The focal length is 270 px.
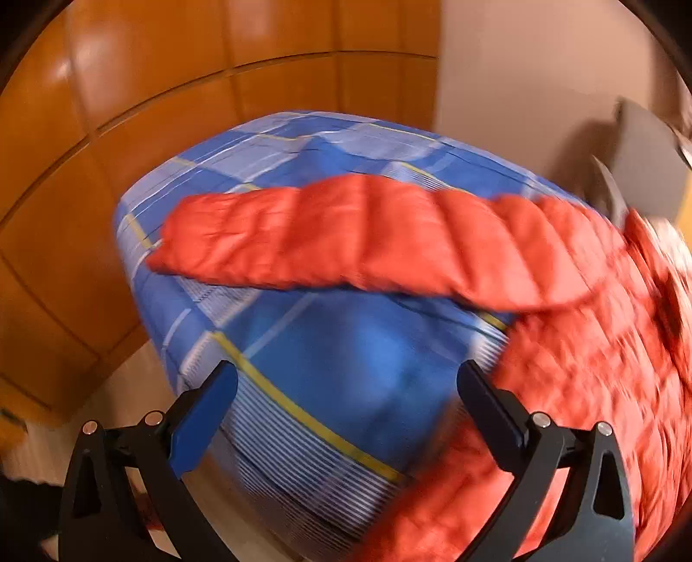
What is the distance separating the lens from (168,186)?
1.201ft

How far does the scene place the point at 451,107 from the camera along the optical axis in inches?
45.57

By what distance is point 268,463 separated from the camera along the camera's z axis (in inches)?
5.22

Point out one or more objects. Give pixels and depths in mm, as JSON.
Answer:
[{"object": "sheet", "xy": [346, 359], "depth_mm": 171}]

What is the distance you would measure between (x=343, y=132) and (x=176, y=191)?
314 mm

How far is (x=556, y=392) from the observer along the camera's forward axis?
0.371 feet

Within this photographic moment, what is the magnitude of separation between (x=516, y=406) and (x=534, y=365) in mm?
85

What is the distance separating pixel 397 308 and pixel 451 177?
24.2 cm

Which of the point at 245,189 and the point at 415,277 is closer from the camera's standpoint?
the point at 415,277

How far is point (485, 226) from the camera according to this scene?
0.683ft

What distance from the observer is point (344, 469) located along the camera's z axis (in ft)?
0.42

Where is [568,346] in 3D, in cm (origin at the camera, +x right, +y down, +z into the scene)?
(15.6, 4.1, 13.4)

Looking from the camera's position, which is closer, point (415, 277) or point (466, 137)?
point (415, 277)

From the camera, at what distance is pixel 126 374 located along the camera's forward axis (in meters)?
0.68

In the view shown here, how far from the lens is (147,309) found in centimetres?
21.8

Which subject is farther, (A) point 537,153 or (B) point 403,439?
(A) point 537,153

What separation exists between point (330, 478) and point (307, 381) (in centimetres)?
6.5

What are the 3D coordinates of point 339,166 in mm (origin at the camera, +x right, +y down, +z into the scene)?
(-8, -166, 337)
